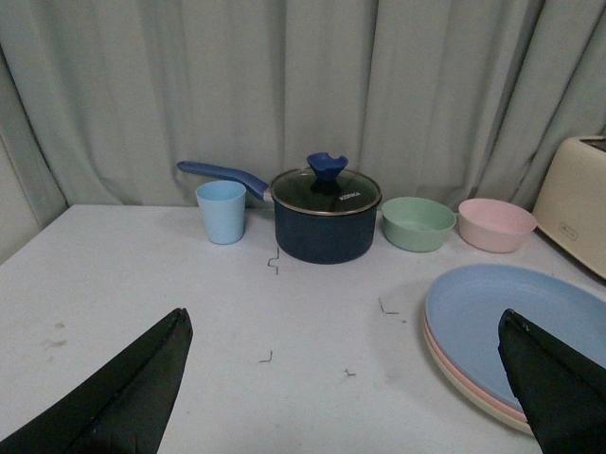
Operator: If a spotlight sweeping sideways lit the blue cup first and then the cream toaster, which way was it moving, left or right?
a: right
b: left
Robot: a
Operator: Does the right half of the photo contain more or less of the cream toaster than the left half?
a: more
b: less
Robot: a
